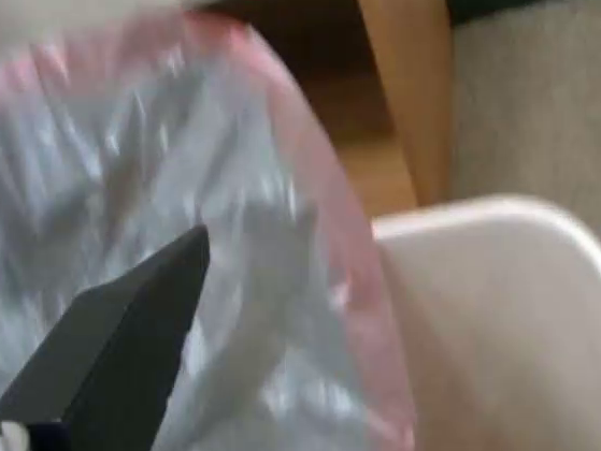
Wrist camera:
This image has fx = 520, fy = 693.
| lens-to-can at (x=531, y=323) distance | 22.4 centimetres |
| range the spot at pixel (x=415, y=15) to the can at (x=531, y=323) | 33.7 centimetres |
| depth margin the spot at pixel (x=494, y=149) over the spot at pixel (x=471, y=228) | 38.1 centimetres |
